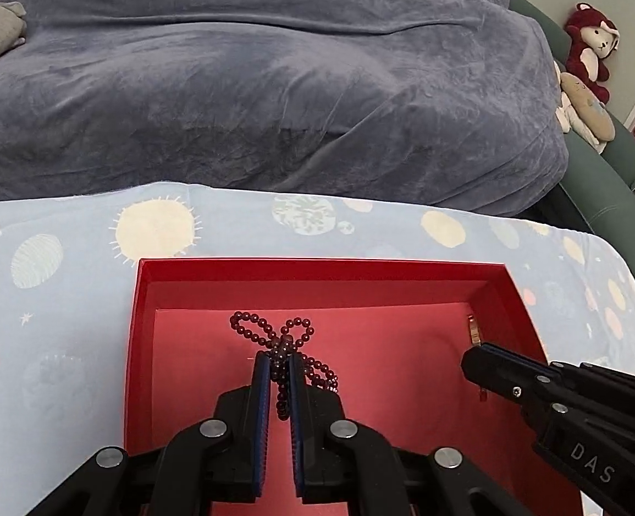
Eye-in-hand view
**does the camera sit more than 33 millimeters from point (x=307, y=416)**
yes

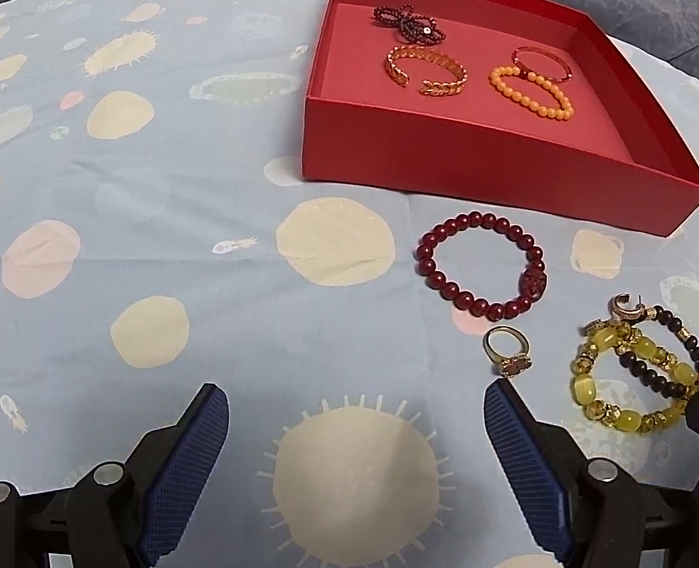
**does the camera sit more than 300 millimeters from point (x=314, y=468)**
no

